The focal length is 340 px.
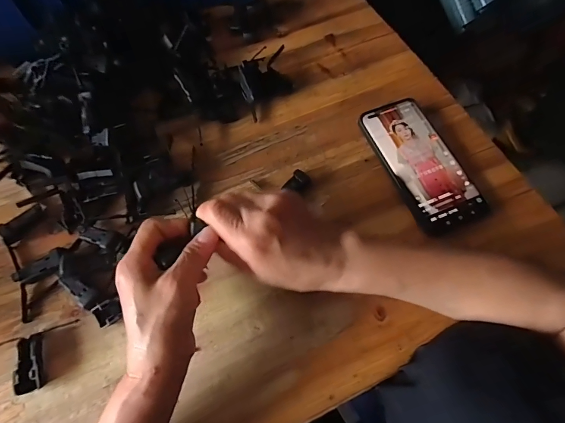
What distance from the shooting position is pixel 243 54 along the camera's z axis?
461mm

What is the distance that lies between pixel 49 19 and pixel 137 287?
0.394 meters

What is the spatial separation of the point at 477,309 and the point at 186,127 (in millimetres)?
351

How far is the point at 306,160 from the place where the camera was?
400 mm

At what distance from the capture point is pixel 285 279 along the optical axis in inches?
10.31

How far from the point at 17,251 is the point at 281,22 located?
1.445 feet

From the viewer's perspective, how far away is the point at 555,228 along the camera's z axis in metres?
0.360

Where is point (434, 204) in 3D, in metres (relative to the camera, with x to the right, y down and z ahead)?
(0.159, -0.007, 0.359)

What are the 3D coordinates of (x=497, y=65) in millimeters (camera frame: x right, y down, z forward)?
(655, -446, 1046)

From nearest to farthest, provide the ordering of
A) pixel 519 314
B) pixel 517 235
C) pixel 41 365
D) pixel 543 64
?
1. pixel 519 314
2. pixel 41 365
3. pixel 517 235
4. pixel 543 64

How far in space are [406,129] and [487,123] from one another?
743 mm

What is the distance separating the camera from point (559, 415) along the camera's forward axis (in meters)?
0.211

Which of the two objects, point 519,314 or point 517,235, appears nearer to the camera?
point 519,314

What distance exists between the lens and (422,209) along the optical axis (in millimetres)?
357

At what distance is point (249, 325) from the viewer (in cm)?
31.9

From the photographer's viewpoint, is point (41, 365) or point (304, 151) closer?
point (41, 365)

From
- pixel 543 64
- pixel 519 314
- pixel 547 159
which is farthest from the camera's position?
pixel 547 159

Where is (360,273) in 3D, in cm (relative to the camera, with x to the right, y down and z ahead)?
(6.2, 5.0, 27.3)

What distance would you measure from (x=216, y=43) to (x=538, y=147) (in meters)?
1.100

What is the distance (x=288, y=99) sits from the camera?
435 millimetres

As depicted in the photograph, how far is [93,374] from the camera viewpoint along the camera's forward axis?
302 mm

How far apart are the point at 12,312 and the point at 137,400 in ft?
0.629

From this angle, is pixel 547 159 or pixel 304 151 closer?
pixel 304 151
